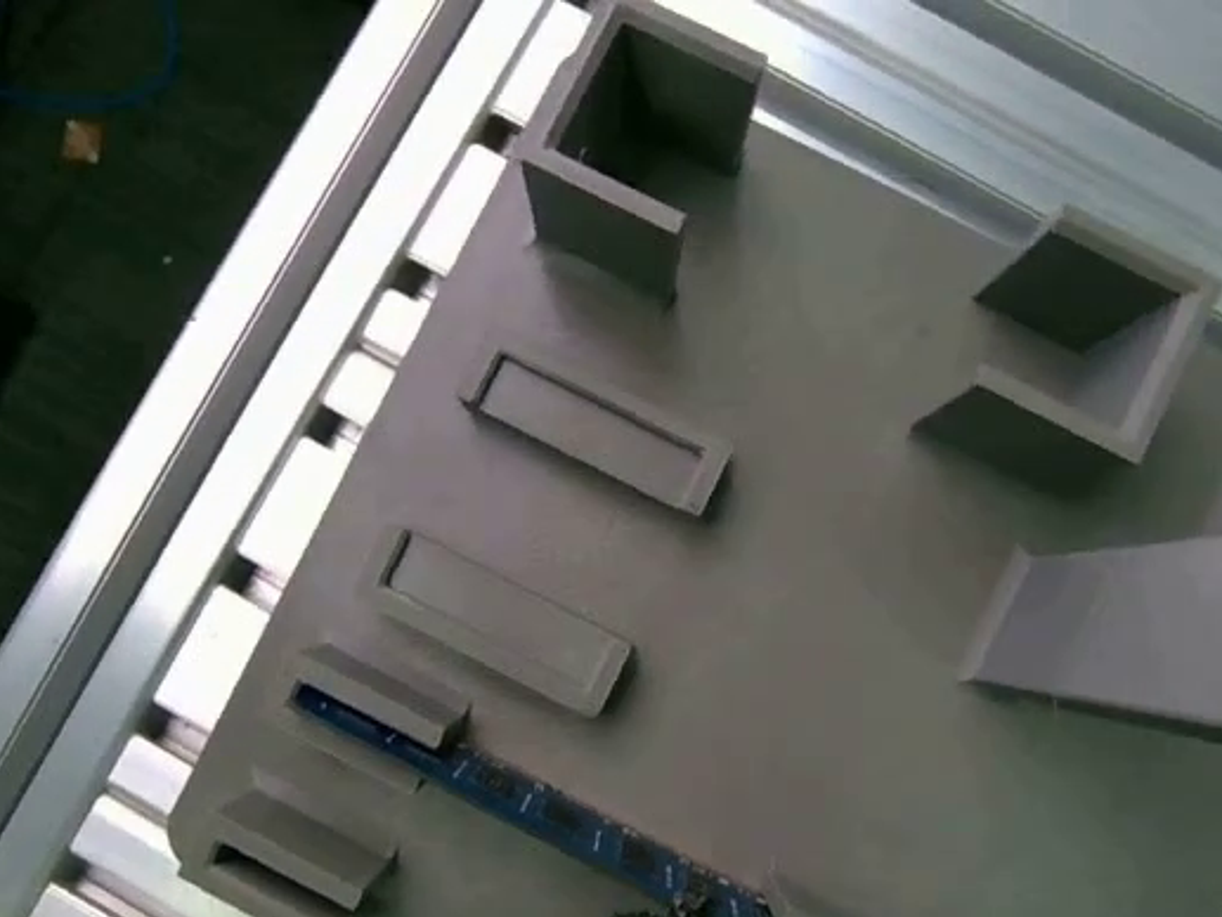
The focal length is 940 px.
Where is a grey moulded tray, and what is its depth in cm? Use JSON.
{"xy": [1100, 317], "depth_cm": 18.8}
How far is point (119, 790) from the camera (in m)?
0.214
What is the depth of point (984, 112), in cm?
21.4
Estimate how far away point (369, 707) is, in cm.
18.3
